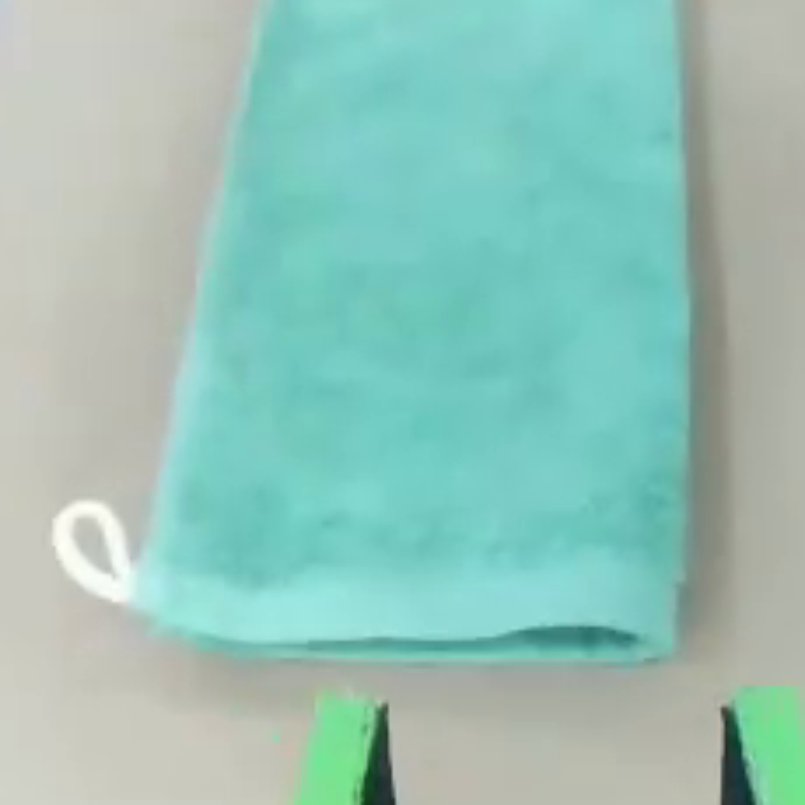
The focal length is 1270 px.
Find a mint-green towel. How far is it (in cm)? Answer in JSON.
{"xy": [425, 460], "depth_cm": 39.7}
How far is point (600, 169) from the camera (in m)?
0.44
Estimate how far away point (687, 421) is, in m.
0.39
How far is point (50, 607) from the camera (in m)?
0.39
